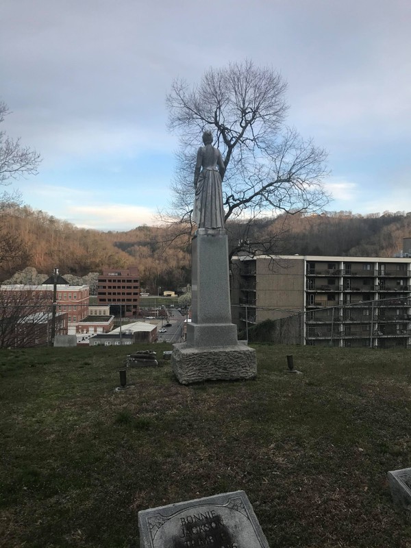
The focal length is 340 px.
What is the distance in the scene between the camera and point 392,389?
5.91m

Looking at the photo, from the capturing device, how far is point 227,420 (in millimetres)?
4633

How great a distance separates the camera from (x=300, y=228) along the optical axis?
42.9 metres

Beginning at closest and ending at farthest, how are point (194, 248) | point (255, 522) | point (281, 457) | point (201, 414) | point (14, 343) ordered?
point (255, 522)
point (281, 457)
point (201, 414)
point (194, 248)
point (14, 343)

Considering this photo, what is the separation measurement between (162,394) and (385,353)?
682 cm

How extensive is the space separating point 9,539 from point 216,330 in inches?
174

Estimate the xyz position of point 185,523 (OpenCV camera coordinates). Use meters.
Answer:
(-0.13, 1.68, 2.32)

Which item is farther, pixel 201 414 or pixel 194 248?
pixel 194 248

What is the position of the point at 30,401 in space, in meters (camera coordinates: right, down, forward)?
(-2.83, 2.05, 5.56)

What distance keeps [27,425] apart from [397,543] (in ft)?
14.1

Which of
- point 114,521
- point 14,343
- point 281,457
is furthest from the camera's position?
point 14,343

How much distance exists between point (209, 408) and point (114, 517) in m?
2.29

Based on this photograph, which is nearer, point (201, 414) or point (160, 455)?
point (160, 455)

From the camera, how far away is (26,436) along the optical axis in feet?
13.9

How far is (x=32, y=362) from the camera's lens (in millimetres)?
8773

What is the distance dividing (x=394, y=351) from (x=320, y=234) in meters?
41.4

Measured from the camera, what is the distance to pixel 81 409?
5113 mm

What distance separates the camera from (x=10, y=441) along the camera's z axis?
410cm

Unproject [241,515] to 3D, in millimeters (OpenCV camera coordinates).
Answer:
(251, 1682, 2398)

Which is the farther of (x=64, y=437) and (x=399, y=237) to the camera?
(x=399, y=237)

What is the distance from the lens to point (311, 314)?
100ft

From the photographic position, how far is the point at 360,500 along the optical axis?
305 centimetres

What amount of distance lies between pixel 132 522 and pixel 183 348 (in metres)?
3.89
